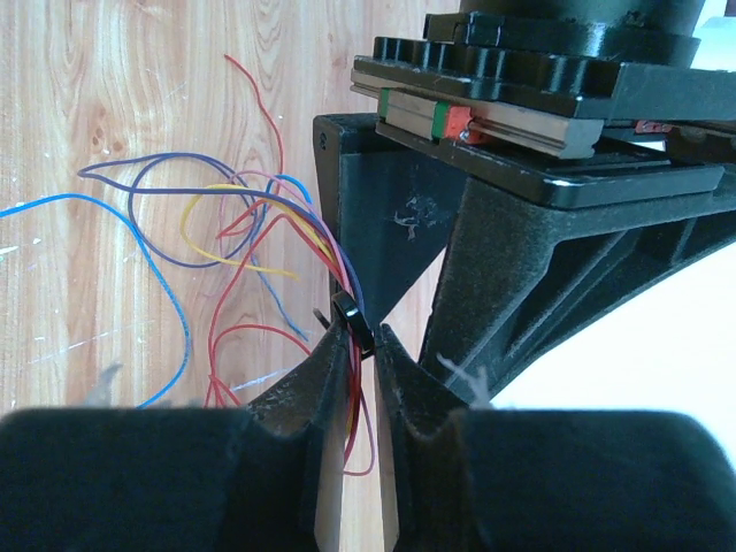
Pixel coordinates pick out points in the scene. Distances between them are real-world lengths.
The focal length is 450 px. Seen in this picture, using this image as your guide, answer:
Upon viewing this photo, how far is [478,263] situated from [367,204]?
0.197 ft

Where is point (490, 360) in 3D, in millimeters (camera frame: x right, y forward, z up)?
(33, 116, -23)

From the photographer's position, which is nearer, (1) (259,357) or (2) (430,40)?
(2) (430,40)

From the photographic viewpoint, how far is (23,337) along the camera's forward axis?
0.210 m

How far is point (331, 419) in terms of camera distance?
0.072 meters

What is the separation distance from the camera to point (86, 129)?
0.234m

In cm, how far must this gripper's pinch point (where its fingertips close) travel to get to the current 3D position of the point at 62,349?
16.4

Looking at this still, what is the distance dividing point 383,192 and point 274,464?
11.9cm

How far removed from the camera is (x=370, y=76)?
0.394 feet

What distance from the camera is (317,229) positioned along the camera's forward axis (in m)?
0.152

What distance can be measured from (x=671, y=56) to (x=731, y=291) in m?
0.437

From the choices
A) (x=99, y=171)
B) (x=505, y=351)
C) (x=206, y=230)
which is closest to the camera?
(x=505, y=351)

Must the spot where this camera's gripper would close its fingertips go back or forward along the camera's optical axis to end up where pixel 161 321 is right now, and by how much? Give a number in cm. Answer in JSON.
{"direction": "forward", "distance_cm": 11.3}

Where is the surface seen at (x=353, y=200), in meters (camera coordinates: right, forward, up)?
(-0.004, 0.143, 0.023)

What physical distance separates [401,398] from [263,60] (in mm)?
314

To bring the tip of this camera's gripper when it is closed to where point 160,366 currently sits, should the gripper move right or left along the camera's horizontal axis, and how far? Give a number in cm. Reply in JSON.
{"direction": "left", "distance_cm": 11.3}

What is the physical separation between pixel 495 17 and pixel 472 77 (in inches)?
0.82

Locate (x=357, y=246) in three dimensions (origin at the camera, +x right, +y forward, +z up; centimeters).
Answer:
(-0.3, 15.1, 0.9)

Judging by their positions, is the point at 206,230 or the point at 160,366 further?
the point at 206,230

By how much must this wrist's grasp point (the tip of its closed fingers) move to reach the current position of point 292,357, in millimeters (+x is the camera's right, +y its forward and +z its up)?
(-48, 192, -44)

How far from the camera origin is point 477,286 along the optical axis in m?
0.096

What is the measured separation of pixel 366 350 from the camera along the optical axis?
5.27 inches

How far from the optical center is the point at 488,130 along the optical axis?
91 mm

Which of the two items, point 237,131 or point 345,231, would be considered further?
point 237,131

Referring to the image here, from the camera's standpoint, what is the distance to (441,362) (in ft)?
0.370

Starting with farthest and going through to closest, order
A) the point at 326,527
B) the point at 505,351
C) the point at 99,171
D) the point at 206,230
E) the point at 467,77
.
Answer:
the point at 206,230 > the point at 99,171 > the point at 505,351 > the point at 467,77 > the point at 326,527
